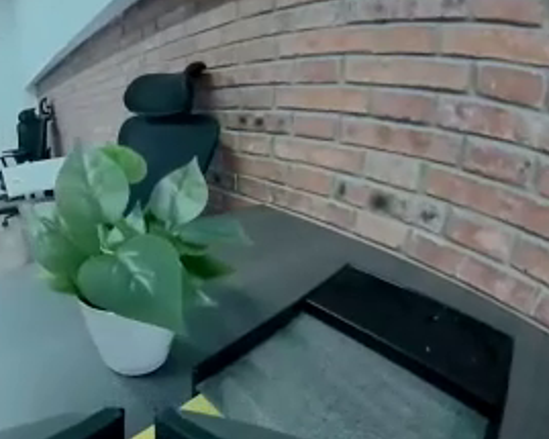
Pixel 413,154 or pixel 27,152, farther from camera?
Pixel 27,152 sits farther back.

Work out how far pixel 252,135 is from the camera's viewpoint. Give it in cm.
It's 83.4 cm away.

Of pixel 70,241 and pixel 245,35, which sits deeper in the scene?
The farther one is pixel 245,35.

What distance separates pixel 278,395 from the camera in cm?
Roughly 22.1 cm.

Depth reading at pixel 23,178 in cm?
Looks like 106.2 cm.

